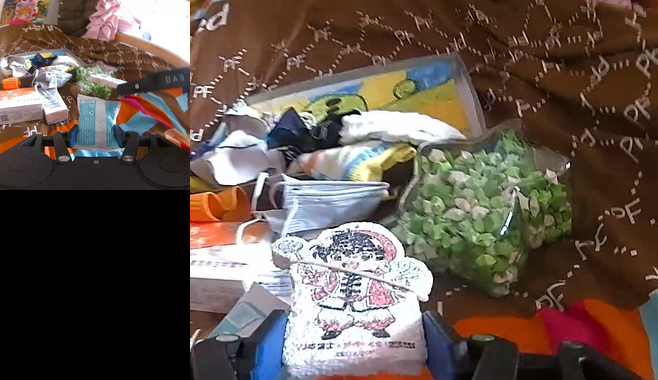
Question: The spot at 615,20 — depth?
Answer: 434 millimeters

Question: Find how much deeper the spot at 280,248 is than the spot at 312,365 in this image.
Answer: 47 millimeters

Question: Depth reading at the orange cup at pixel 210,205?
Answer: 348 millimeters

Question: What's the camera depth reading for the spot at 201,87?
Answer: 649 millimeters

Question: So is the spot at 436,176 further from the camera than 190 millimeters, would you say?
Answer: yep

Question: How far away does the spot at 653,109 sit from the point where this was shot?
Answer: 326 millimeters

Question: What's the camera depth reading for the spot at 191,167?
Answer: 456 millimeters

